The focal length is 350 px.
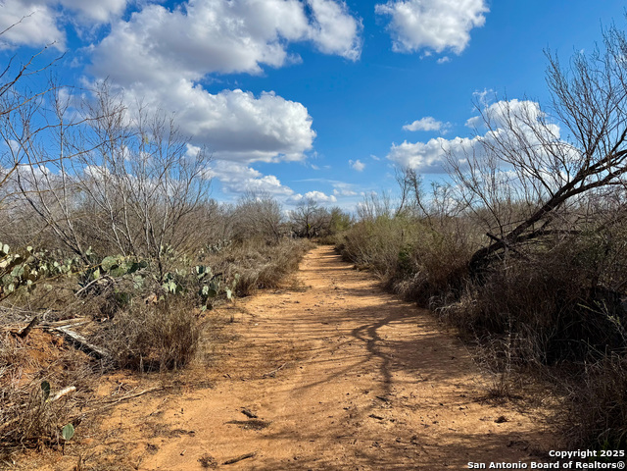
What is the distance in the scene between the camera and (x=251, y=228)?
80.5ft

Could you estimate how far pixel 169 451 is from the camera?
2.82 m

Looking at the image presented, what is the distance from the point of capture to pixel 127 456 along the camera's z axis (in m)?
2.68

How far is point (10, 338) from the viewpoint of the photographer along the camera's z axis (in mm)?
3566

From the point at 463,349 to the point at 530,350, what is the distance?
41.2 inches

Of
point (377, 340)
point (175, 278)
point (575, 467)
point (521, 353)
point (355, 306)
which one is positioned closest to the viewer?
point (575, 467)

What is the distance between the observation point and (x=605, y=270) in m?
4.13

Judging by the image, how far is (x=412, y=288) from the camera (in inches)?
321

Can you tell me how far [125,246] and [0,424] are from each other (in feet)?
16.1

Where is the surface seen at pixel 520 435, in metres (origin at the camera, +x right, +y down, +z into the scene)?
(1.65, 1.59, 2.80)

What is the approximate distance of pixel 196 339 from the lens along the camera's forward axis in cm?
462

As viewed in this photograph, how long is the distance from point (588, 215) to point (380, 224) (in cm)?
1113

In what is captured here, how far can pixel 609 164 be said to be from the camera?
15.6 ft

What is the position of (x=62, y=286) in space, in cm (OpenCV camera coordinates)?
(-360, 72, 504)

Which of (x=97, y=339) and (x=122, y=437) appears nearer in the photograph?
(x=122, y=437)

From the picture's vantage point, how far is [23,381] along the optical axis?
3.31 meters

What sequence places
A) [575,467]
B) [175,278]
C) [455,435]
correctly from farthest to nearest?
[175,278] → [455,435] → [575,467]

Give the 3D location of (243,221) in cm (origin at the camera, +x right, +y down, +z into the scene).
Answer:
(-506, -103, 2542)

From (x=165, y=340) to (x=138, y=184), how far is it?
11.7 ft

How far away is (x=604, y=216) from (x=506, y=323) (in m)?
1.79

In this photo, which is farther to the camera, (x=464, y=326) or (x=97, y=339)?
(x=464, y=326)

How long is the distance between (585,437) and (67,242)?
302 inches

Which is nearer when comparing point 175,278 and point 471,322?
point 471,322
